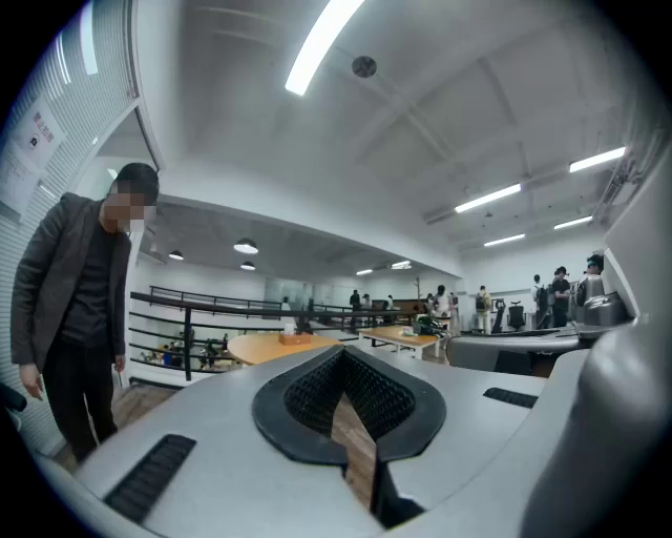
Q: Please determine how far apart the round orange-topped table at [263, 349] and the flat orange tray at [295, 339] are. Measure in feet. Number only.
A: 0.9
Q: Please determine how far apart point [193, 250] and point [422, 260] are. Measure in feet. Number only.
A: 25.1
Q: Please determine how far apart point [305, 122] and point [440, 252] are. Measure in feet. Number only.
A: 15.2
